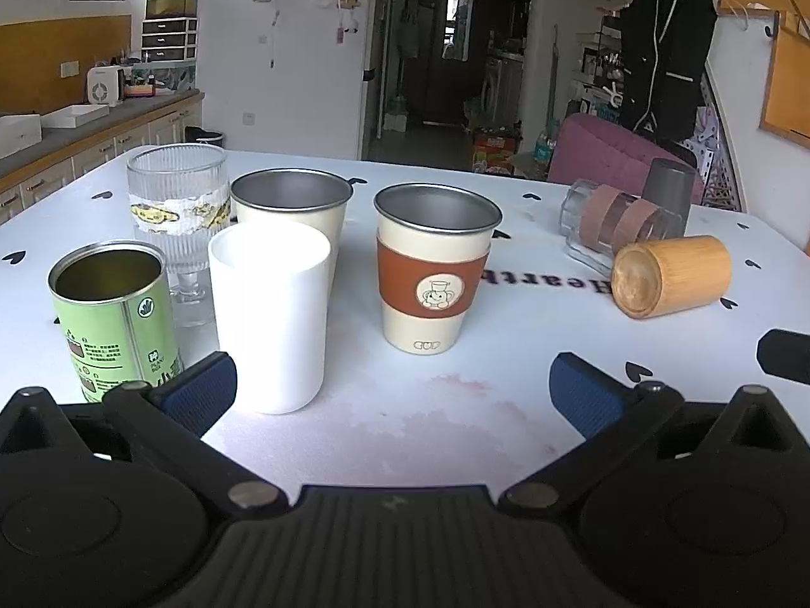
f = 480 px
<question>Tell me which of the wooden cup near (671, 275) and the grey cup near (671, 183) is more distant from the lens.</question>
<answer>The grey cup.</answer>
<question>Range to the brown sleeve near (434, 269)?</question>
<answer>28 centimeters.</answer>
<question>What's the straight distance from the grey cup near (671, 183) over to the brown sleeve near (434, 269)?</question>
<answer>36 centimeters.</answer>
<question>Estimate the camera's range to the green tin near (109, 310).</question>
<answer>20 centimeters.</answer>
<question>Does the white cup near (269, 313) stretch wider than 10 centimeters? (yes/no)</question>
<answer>No.</answer>
